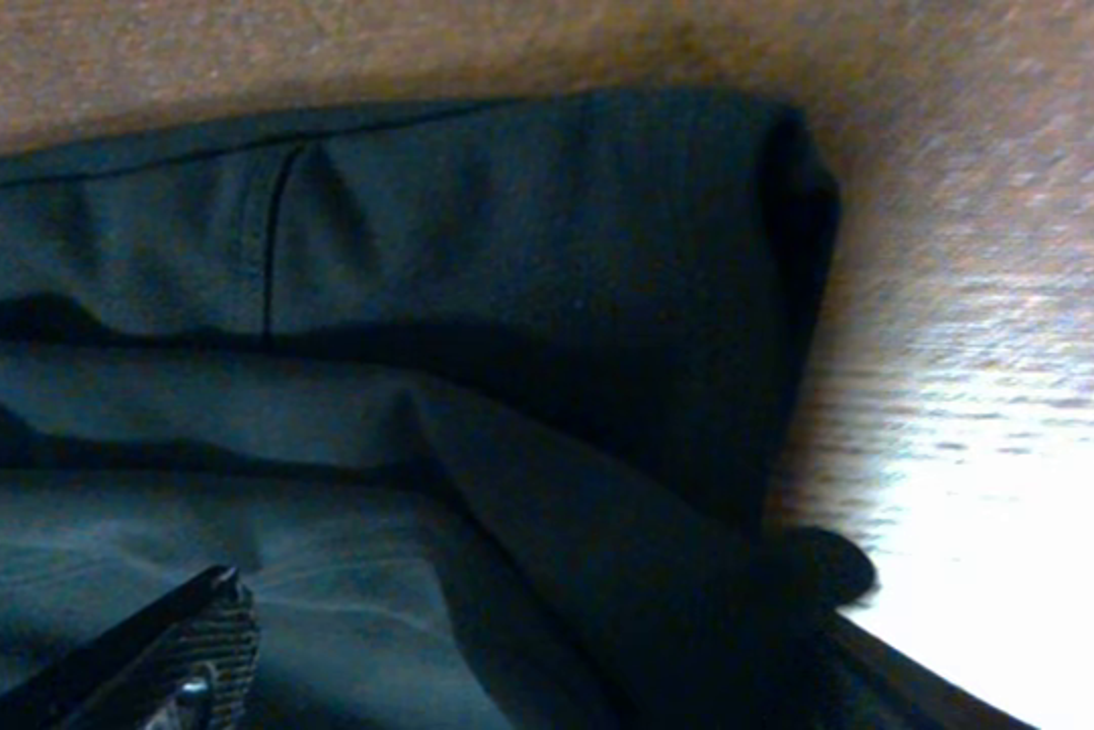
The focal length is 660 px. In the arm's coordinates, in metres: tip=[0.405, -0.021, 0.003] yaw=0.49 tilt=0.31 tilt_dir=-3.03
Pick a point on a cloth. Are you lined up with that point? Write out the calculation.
Cloth: at (365, 351)
Going straight down, the gripper lands at: (486, 597)
Error right in the image ≈ -0.022 m
Error up in the image ≈ 0.033 m
Image right, in the arm's axes = (cos(yaw), sin(yaw)) = (cos(0.49), sin(0.49)) = (0.882, 0.471)
Image up, in the arm's axes = (-sin(yaw), cos(yaw)) = (-0.471, 0.882)
Move = error right × image right + error up × image up = -0.022 × (0.882, 0.471) + 0.033 × (-0.471, 0.882) = (-0.035, 0.019) m
Goal = tip + move = (0.405, -0.021) + (-0.035, 0.019) = (0.370, -0.002) m
Length of the move = √((-0.035)² + 0.019²) = 0.040 m
Lined up (within 0.02 m)? 0.040 ≥ 0.02, so no
